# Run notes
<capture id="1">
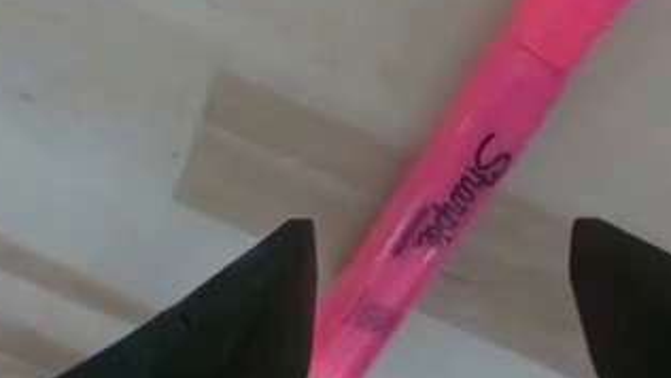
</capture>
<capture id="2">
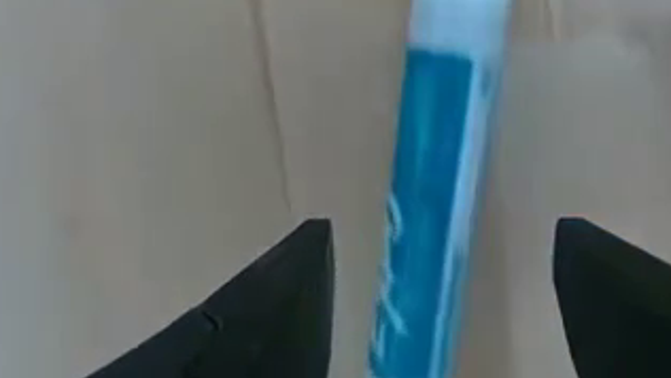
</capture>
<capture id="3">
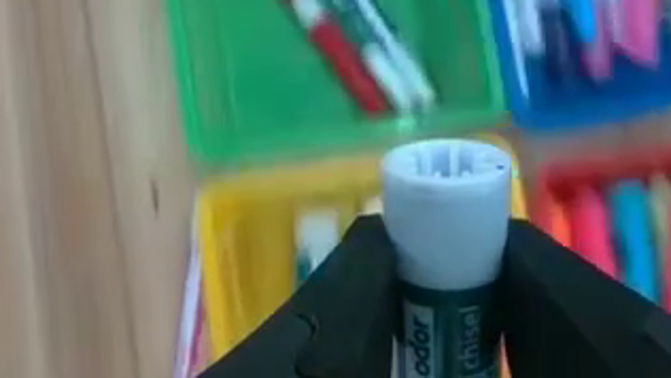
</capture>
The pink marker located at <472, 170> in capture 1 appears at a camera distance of 137 mm.
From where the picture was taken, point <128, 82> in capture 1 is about 158 mm away.
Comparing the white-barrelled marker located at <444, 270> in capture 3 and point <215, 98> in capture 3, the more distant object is point <215, 98> in capture 3.
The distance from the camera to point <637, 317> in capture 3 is 71 mm.
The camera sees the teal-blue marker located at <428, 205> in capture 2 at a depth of 126 mm.
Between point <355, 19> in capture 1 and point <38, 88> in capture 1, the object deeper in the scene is point <38, 88> in capture 1.
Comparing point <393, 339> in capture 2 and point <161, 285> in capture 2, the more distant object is point <161, 285> in capture 2.
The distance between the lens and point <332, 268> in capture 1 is 171 mm.
